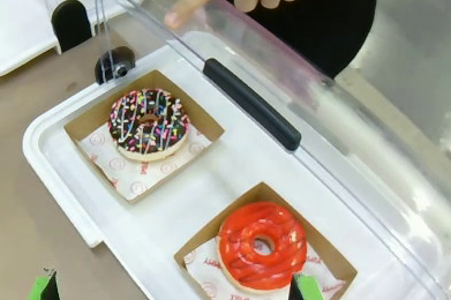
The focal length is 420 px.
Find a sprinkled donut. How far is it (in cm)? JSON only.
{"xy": [148, 120], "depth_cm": 47.9}
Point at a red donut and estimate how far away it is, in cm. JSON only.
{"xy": [269, 223], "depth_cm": 40.8}
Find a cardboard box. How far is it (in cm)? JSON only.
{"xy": [338, 264], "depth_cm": 40.2}
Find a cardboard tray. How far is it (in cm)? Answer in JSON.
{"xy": [84, 125], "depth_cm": 49.6}
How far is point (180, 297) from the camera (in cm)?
40.8
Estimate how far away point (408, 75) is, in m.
1.769
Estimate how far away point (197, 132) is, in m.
0.494
